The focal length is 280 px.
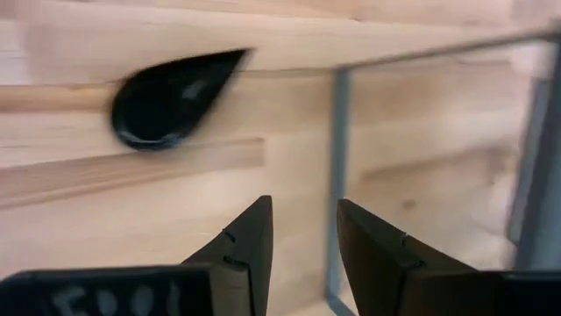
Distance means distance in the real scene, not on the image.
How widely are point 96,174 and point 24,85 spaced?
6.0 centimetres

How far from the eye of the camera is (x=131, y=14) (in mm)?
167

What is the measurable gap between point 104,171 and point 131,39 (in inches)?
3.27

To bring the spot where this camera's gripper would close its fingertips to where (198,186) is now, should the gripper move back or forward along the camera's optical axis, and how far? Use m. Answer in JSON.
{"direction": "forward", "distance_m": 0.096}

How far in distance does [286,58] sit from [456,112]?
212mm

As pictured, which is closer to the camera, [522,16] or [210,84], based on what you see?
[210,84]

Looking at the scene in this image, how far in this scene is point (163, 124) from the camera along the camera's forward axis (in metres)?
0.181

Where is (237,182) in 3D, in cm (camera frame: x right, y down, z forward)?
(-3.5, 1.6, 21.8)

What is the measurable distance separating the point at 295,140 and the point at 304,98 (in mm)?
34

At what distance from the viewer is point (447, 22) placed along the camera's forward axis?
0.275 metres

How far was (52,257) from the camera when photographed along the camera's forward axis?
0.175m

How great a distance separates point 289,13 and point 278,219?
0.526ft

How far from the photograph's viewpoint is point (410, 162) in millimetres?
293

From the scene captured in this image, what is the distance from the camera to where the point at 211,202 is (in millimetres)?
212

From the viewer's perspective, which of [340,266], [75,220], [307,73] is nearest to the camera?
[75,220]

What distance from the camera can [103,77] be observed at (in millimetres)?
168

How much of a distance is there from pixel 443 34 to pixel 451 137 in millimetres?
109

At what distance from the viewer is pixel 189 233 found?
0.210 metres

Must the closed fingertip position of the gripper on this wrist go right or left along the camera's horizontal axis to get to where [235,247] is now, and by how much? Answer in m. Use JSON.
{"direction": "left", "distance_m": 0.021}

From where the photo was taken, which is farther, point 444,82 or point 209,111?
point 444,82

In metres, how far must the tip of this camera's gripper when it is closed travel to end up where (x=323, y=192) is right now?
0.147

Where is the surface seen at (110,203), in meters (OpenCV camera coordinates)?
(-0.112, 0.028, 0.183)

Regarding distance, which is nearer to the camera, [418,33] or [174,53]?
[174,53]

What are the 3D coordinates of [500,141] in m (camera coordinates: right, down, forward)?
(0.274, -0.024, 0.354)

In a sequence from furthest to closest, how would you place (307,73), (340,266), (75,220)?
(340,266)
(307,73)
(75,220)

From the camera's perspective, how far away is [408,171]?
0.294 m

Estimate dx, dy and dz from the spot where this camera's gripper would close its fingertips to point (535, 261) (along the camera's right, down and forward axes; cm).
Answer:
(9.9, 2.4, 1.2)
